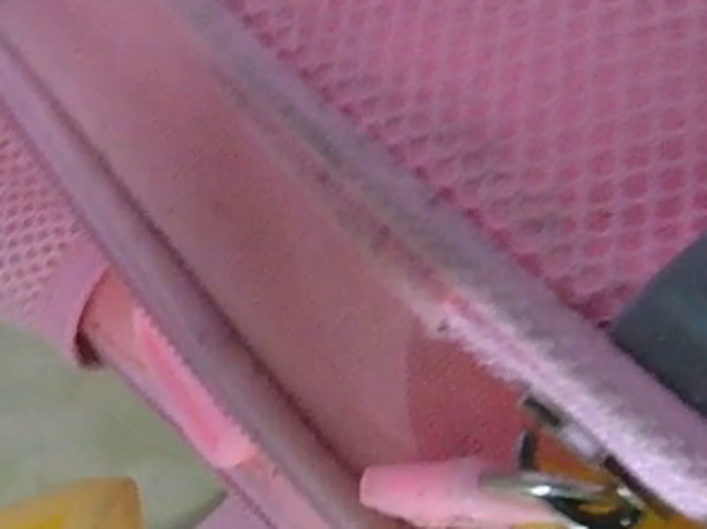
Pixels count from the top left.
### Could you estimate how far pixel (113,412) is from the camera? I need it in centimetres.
About 22.3 cm from the camera.

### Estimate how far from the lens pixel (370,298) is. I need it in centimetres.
It's roughly 10.2 cm from the lens.

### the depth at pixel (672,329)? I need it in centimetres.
Pixel (672,329) sits about 6.9 cm away.

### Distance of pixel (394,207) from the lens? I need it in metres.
0.080 m from the camera.

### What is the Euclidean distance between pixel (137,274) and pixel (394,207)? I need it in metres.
Somewhere around 0.045 m.

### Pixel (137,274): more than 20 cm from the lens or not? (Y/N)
N

